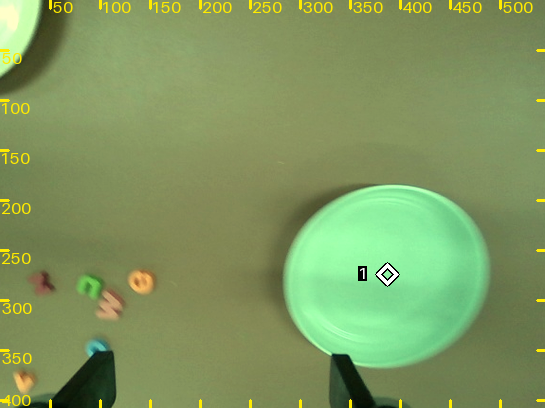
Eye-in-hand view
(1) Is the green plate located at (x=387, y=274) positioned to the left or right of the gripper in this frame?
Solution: right
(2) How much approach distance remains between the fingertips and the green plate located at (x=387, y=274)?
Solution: 22.2 cm
